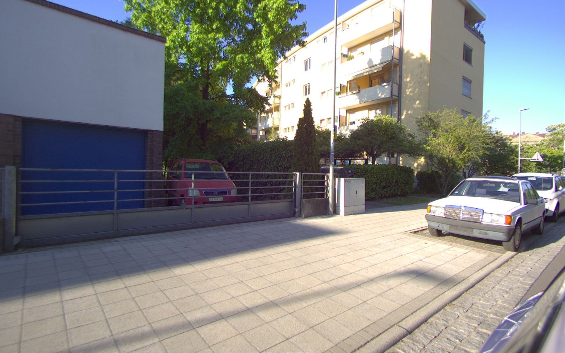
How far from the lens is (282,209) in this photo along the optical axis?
813cm

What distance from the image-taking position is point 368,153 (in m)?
16.8

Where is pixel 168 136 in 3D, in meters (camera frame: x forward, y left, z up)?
(16.35, 6.19, 2.00)

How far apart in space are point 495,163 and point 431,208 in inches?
1033

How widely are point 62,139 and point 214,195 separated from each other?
405 cm

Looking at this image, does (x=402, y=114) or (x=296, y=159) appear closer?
(x=296, y=159)

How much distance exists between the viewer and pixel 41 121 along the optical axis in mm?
7036

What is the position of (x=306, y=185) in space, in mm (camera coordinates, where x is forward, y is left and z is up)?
(8933, -855, -350)

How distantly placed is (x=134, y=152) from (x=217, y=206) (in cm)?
337

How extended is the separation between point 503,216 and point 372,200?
6.96 meters

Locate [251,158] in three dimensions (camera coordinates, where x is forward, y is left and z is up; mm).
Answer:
(11911, 1095, 579)

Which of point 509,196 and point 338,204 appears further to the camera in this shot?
point 338,204

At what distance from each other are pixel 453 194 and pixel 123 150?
8818 mm

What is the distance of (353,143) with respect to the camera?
13849mm

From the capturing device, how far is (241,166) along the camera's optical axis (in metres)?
12.8

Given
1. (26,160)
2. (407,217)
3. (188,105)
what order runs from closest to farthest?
1. (26,160)
2. (407,217)
3. (188,105)

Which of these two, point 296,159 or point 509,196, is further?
point 296,159

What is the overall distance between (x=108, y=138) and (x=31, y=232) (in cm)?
381

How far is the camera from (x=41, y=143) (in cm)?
705

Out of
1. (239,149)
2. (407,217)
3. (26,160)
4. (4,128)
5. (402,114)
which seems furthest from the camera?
(402,114)

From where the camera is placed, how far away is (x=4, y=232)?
4278 millimetres

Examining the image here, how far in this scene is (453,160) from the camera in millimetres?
19497

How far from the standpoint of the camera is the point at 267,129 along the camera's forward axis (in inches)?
1676
